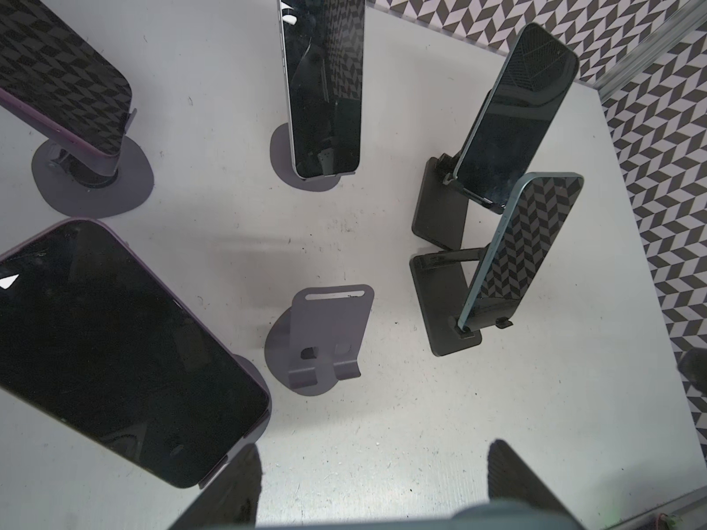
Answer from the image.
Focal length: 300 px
In this photo, of the spot at (x=692, y=155) and the empty grey stand at (x=323, y=339), the one closer to the camera is the empty grey stand at (x=323, y=339).
In this photo, of the spot at (x=577, y=243) and the purple-edged phone at (x=90, y=349), the one closer to the camera is the purple-edged phone at (x=90, y=349).
In this photo, of the spot at (x=389, y=148) and the spot at (x=399, y=513), the one closer to the camera is the spot at (x=399, y=513).
